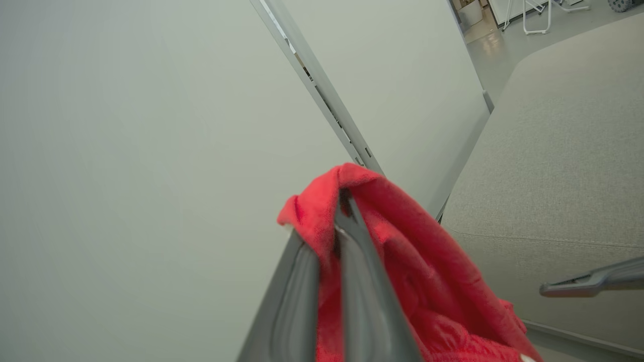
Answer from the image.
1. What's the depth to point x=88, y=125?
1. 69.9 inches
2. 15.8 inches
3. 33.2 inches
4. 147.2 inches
2. 15.8 inches
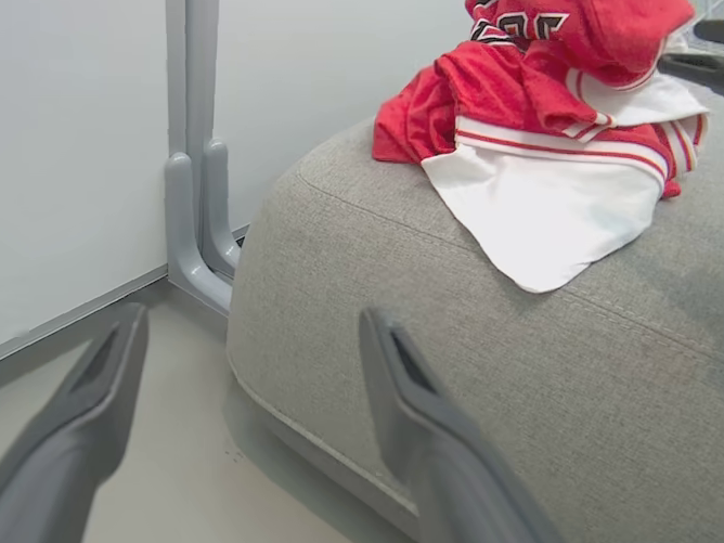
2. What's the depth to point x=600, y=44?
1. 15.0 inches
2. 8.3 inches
1. 15.0 inches
